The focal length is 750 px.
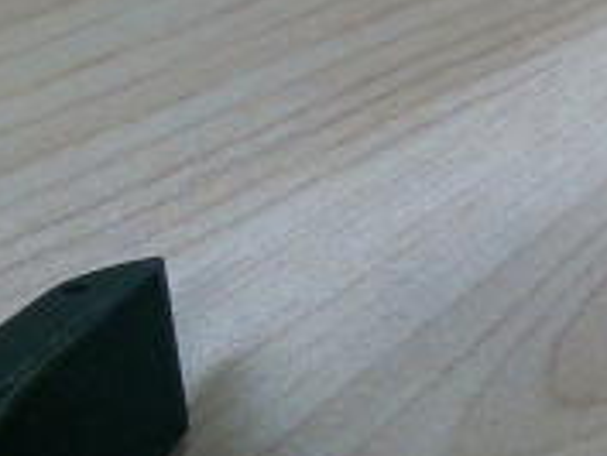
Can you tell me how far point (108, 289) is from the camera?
0.296 feet

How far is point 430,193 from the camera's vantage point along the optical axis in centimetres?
13.2

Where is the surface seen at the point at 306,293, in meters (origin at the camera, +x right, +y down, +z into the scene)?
(0.001, 0.011, 0.127)

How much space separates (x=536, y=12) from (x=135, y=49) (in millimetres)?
79

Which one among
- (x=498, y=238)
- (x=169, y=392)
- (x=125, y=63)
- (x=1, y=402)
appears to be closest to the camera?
(x=1, y=402)

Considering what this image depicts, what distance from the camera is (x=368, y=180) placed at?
0.14 metres

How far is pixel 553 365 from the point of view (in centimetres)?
11.3

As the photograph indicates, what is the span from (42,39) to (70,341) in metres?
0.10

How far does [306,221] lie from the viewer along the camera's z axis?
0.13m

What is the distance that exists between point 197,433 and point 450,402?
39 millimetres

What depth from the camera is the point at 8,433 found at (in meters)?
0.07

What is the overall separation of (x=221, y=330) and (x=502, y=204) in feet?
0.17

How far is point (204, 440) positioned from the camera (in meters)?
0.12

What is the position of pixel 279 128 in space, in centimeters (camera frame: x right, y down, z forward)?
(-0.4, -1.8, 14.4)

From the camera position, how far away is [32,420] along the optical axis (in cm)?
7.4

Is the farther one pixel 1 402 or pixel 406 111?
pixel 406 111

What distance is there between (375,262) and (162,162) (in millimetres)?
44

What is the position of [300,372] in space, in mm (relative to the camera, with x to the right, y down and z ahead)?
(0, 23, 120)

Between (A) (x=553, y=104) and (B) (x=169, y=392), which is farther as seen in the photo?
(A) (x=553, y=104)

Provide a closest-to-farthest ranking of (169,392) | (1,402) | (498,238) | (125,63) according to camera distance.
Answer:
(1,402)
(169,392)
(498,238)
(125,63)

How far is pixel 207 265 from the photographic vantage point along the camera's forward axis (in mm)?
132
